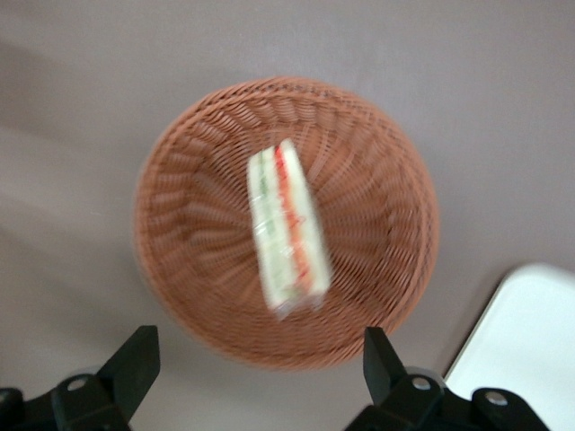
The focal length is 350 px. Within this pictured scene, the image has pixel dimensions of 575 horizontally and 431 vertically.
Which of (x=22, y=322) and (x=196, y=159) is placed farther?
(x=22, y=322)

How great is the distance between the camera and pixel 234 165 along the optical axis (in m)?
0.365

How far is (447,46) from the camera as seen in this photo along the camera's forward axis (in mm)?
328

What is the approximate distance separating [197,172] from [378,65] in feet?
0.695

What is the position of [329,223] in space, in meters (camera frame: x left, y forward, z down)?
(-0.041, 0.369, 0.003)

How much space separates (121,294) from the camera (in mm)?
426

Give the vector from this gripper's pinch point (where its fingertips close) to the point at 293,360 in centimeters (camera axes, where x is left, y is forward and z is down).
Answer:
(-1.6, 21.0, 9.8)

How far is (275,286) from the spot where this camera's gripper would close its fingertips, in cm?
10.4

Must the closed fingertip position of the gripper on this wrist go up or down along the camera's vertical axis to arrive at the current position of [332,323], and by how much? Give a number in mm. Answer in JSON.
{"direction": "down", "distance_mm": 61}

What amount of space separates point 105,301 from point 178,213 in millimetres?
164

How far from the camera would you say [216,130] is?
33.8cm

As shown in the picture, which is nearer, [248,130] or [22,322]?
[248,130]

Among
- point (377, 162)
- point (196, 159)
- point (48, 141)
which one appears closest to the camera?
point (377, 162)

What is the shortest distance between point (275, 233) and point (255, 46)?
192 mm

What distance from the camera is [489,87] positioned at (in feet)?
1.097

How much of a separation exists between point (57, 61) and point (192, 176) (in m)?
0.184

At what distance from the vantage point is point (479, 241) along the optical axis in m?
0.373

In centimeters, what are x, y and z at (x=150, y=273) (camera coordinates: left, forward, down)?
(14.3, 35.6, 5.5)

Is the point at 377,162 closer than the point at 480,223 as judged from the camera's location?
Yes

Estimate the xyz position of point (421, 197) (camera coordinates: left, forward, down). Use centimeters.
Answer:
(-11.6, 30.7, -2.0)

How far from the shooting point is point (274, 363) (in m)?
0.375

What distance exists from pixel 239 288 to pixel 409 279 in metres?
0.185

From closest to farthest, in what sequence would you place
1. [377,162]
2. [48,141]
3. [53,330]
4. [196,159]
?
1. [377,162]
2. [196,159]
3. [48,141]
4. [53,330]

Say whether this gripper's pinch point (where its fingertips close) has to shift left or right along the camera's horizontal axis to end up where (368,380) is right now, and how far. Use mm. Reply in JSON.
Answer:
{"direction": "right", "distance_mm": 43}

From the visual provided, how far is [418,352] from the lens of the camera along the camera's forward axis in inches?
16.26

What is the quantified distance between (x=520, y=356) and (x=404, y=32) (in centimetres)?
37.8

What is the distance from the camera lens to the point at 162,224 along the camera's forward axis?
1.183ft
